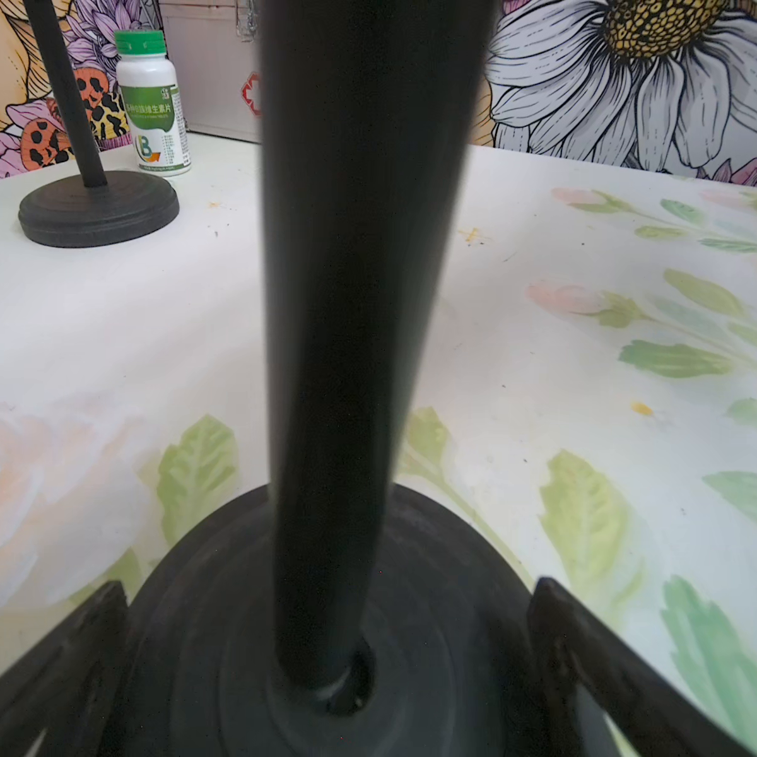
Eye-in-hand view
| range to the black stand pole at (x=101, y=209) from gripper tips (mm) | 318 |
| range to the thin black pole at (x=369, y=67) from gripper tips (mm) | 96 |
